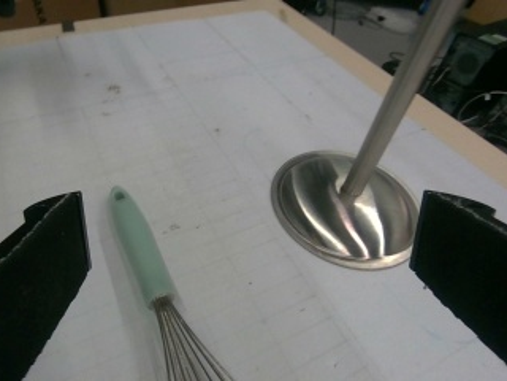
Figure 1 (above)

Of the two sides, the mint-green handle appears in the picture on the left.
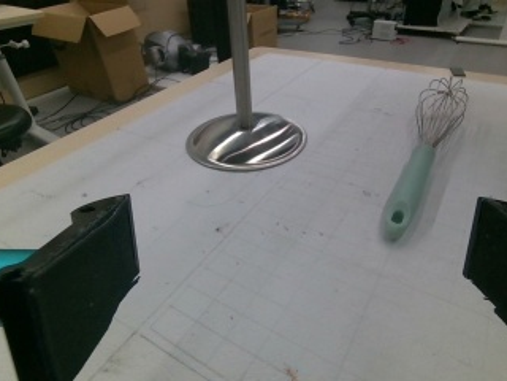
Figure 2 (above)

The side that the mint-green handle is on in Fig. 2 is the right.
